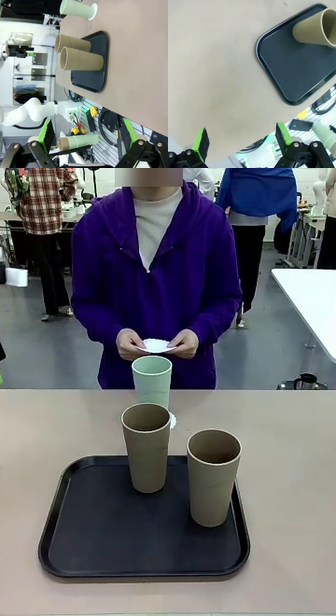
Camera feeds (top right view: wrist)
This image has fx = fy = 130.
Would you say the tray seen at (297, 66) sits under 90cm away from the camera?
[A] No
[B] Yes
Answer:
B
Which is more close to camera, point (231, 13) or point (308, 161)?
[A] point (308, 161)
[B] point (231, 13)
Answer:
A
Give me the range from the camera to point (293, 147).
[A] 5.5cm
[B] 16.6cm
[C] 28.9cm
[D] 9.6cm
Answer:
D
Find the real distance, not the image one, between the tray seen at (297, 66) and point (225, 156).
[A] 43.0cm
[B] 11.7cm
[C] 22.4cm
Answer:
A
Of point (225, 156) and point (185, 23), which has the smaller depth?
[A] point (185, 23)
[B] point (225, 156)
Answer:
A
Between point (231, 13) and point (185, 23), how far is it?
[A] 13.9cm
[B] 19.8cm
[C] 9.8cm
Answer:
A
